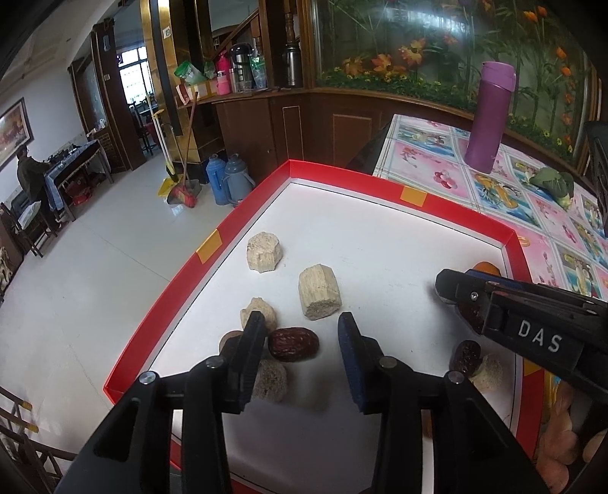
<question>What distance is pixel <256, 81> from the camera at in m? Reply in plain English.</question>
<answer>By my estimate, pixel <256, 81> is 1.198m from the camera.</answer>
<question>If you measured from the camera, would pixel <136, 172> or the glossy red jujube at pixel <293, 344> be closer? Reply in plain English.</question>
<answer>Between pixel <136, 172> and the glossy red jujube at pixel <293, 344>, the one more in the foreground is the glossy red jujube at pixel <293, 344>.</answer>
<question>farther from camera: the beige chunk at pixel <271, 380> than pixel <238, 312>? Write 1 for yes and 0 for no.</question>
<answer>0</answer>
